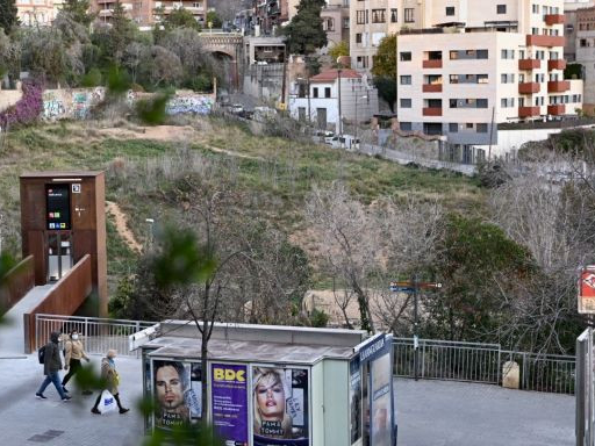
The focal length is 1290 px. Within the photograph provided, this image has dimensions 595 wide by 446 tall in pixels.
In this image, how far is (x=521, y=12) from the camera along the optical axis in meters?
56.4

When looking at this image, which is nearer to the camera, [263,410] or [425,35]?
[263,410]

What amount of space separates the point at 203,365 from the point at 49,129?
1482 inches

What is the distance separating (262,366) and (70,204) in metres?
8.64

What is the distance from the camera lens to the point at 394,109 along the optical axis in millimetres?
60143

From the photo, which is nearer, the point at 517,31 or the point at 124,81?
the point at 124,81

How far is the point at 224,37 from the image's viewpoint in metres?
69.2

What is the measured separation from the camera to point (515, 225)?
26.9m

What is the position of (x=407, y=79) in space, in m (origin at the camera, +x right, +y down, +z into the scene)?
(4.67, -6.11, 55.08)

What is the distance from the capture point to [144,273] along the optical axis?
22164 mm

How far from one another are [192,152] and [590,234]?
2585 cm

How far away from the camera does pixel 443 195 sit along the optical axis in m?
43.2

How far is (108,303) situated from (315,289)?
19.9ft

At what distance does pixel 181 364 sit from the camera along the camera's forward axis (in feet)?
43.9

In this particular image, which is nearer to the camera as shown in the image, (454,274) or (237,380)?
(237,380)

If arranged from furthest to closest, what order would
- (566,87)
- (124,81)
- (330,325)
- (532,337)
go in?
(566,87) > (330,325) > (532,337) > (124,81)

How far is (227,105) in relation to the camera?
2303 inches

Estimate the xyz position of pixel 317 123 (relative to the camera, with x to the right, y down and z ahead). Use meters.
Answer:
(0.90, -4.42, 57.52)

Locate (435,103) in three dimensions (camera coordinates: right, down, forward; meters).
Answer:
(5.80, -5.01, 54.51)

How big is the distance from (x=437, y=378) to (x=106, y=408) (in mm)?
4760

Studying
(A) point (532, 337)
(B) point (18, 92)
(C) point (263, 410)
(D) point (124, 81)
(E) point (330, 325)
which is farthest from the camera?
(B) point (18, 92)

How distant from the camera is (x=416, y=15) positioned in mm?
61256

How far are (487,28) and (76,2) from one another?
21863mm
